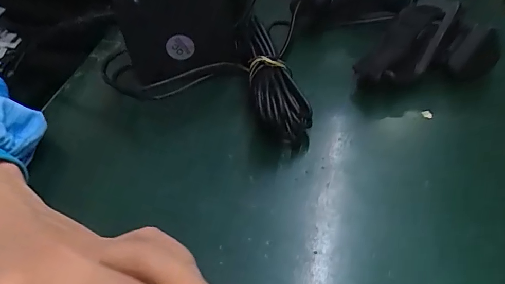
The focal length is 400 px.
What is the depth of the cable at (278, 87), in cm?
26.3
